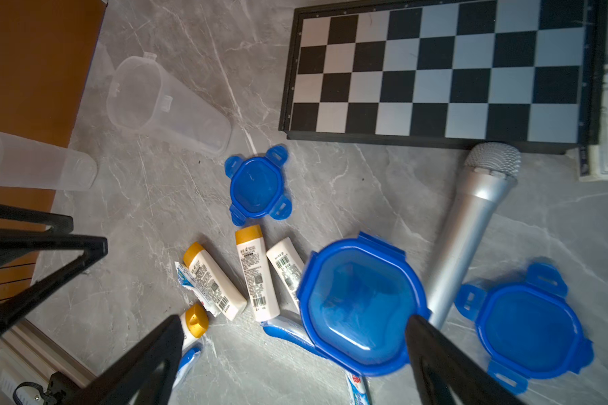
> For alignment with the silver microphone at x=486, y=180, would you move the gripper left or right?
right
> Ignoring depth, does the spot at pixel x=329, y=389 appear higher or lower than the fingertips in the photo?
lower
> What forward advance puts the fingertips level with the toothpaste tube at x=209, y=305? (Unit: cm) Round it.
~17 cm
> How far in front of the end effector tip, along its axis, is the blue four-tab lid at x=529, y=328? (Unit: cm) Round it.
~9 cm
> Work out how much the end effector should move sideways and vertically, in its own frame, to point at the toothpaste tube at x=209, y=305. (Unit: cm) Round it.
left by 13 cm, then down by 20 cm
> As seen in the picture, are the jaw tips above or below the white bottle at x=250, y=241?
below
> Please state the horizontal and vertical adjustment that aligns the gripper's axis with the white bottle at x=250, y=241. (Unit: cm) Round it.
left by 6 cm, then down by 10 cm
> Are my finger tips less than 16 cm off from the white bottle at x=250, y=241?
nope
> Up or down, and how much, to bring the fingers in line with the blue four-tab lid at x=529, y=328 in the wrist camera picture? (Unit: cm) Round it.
down by 13 cm
